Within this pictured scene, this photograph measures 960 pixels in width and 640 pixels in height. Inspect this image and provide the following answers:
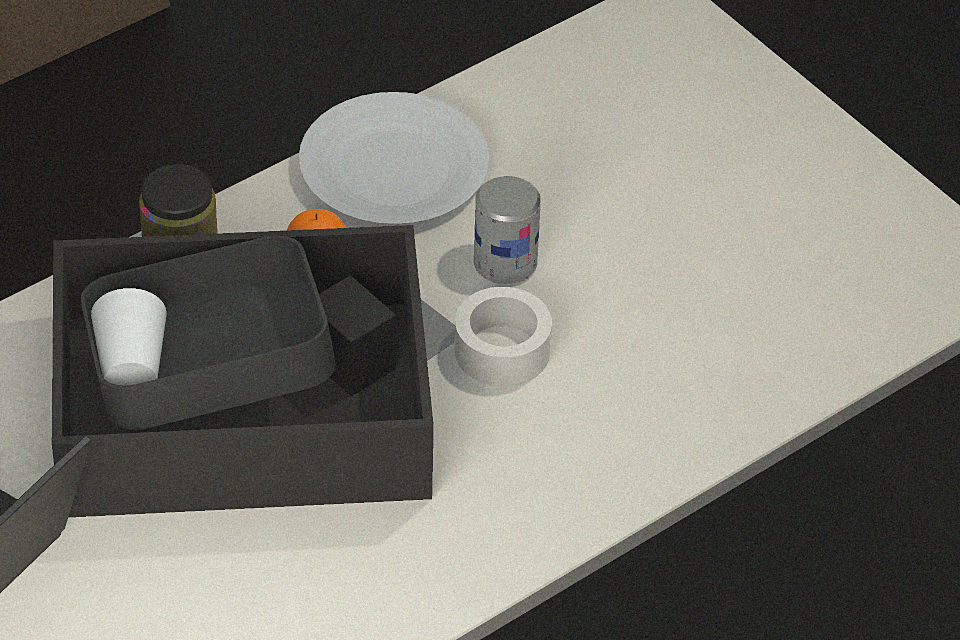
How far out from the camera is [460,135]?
149.03 inches

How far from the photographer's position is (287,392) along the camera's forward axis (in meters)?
3.354

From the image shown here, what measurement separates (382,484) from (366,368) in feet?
0.538

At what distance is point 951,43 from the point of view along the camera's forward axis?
5187 millimetres

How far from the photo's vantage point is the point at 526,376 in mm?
3526

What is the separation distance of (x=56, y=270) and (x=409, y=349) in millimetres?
402

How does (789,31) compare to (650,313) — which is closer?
(650,313)

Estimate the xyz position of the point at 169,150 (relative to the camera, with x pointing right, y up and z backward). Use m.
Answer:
(-0.489, 0.267, -4.968)

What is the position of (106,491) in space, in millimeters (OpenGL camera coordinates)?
(-397, -182, -3357)

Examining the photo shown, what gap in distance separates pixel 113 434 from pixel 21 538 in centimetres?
15.3

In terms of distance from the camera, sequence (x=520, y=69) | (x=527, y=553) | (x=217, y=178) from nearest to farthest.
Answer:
(x=527, y=553) < (x=520, y=69) < (x=217, y=178)

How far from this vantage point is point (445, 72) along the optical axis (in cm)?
510.8

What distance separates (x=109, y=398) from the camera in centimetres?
332.7

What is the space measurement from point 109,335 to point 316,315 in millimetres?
236

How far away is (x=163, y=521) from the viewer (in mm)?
3383

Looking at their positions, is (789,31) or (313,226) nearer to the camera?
(313,226)

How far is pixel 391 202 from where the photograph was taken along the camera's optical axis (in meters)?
3.719

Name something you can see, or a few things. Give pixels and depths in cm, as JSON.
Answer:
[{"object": "box", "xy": [359, 335], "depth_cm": 344.9}, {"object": "bin", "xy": [222, 331], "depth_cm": 345.3}]
